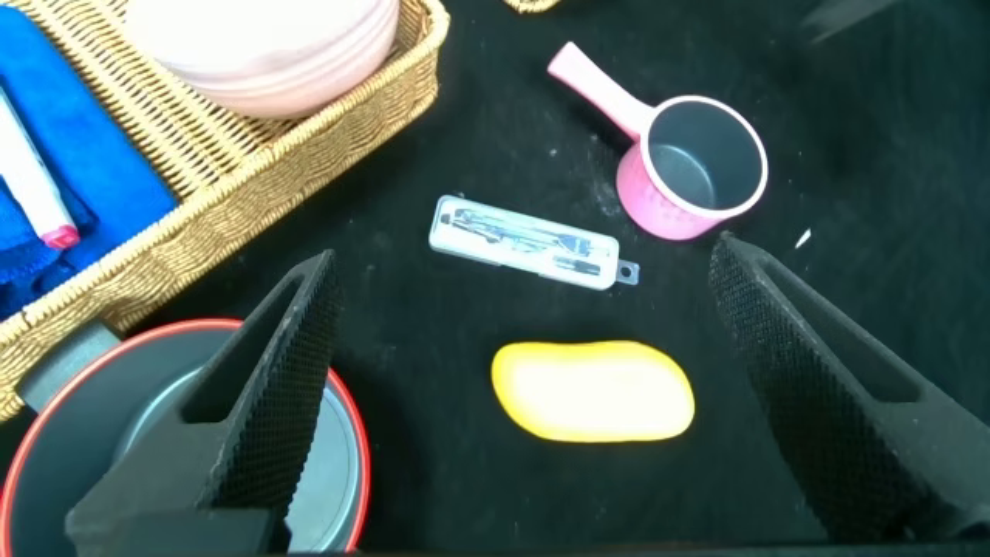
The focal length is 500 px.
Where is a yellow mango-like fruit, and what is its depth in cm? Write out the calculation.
Position in the image: (599, 392)
Endpoints: (497, 393), (690, 390)
Size in the image = √((690 − 497)² + (393 − 390)²) = 193 px
Real size ≈ 11.2 cm
Depth = focal length × real size / size in the image = 500 × 11.2 / 193 = 29.0 cm
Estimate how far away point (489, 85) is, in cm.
37.2
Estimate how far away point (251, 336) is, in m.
0.090
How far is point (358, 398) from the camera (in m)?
0.295
